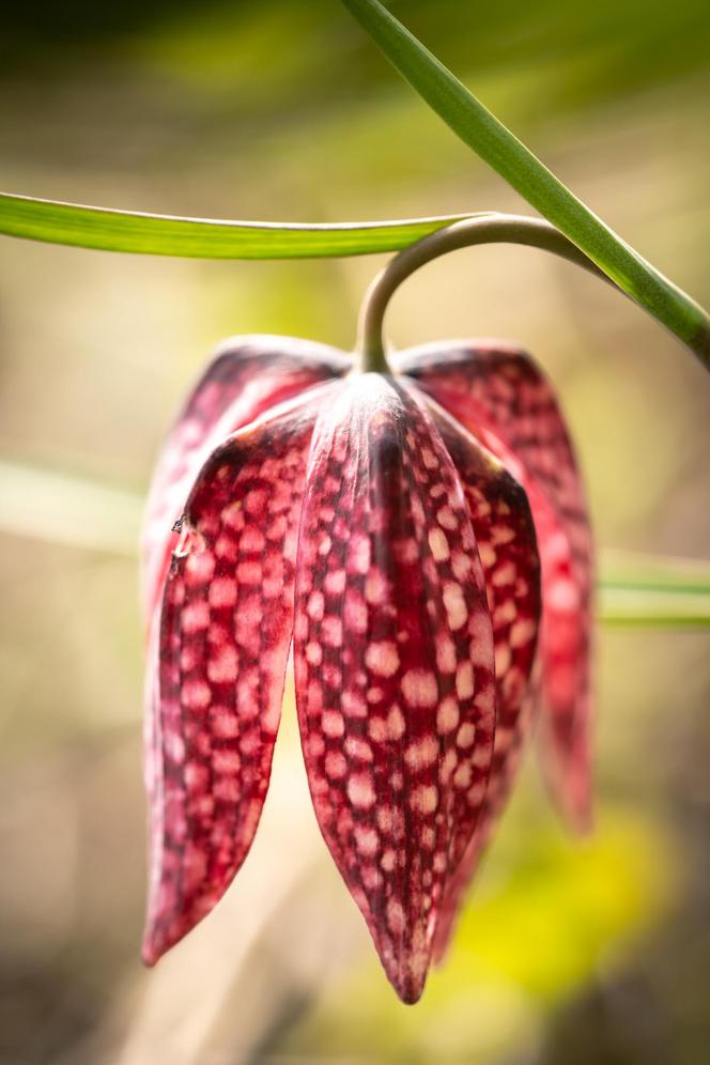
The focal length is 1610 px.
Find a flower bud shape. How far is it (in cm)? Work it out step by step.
Location: (367, 620)
Endpoints: (399, 994), (404, 353)
Size in pixels = sqrt((404 - 399)^2 + (994 - 353)^2) = 641 px
Physical size: about 4.2 cm
Depth = focal length * physical size / size in pixels = 1610 * 4.2 / 641 = 10.5 cm
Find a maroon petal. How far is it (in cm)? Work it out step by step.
Location: (392, 665)
Endpoints: (375, 374), (410, 999)
Size in pixels = sqrt((410 - 375)^2 + (999 - 374)^2) = 626 px
Physical size: about 3.9 cm
Depth = focal length * physical size / size in pixels = 1610 * 3.9 / 626 = 10.0 cm
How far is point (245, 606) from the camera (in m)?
0.10
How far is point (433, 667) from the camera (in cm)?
10.0
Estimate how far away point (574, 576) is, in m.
0.12
